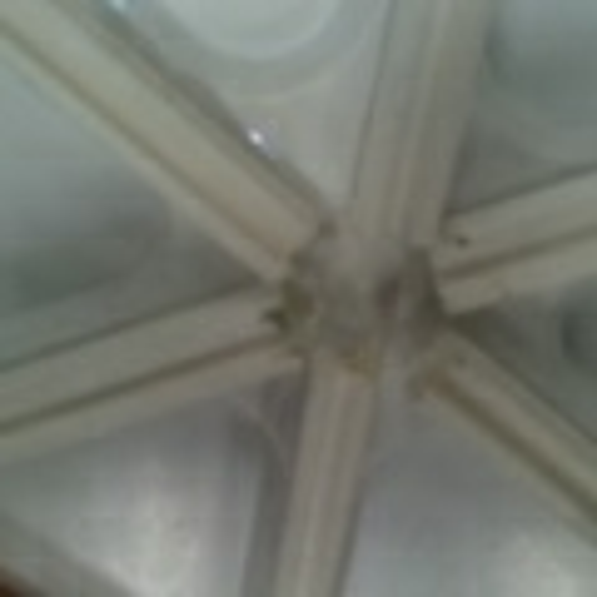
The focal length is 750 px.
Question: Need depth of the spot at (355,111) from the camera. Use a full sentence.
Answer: The distance between the lens and the spot at (355,111) is 0.088 metres.

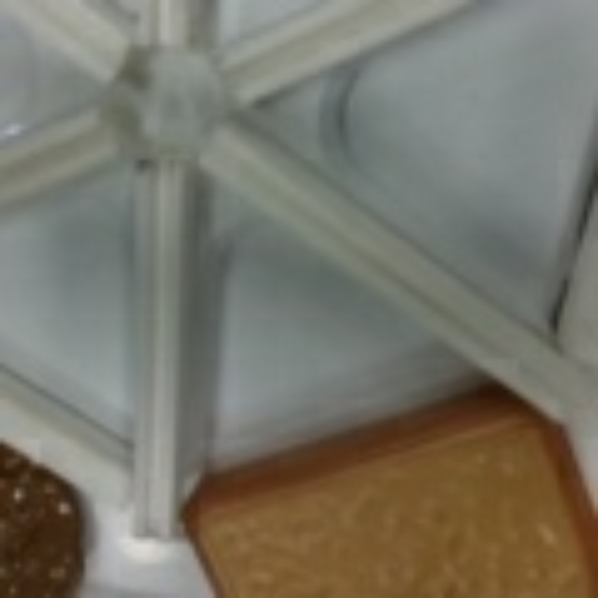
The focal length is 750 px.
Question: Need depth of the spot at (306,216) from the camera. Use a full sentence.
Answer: The distance between the lens and the spot at (306,216) is 0.125 metres.

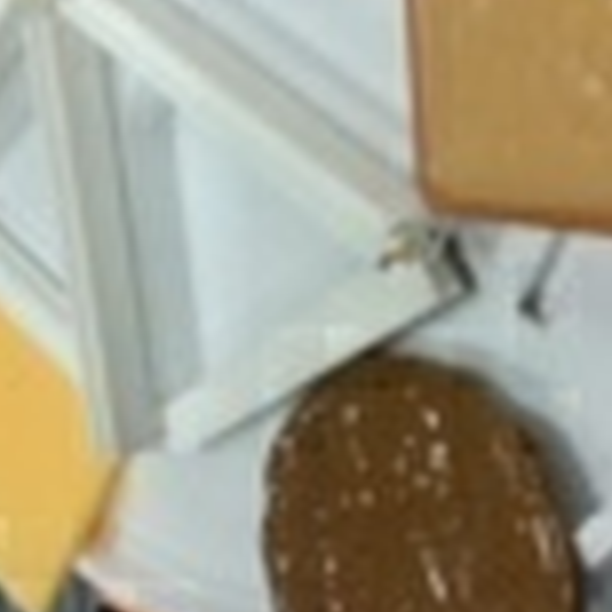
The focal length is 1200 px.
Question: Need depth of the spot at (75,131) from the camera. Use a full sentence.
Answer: The distance between the lens and the spot at (75,131) is 0.215 metres.

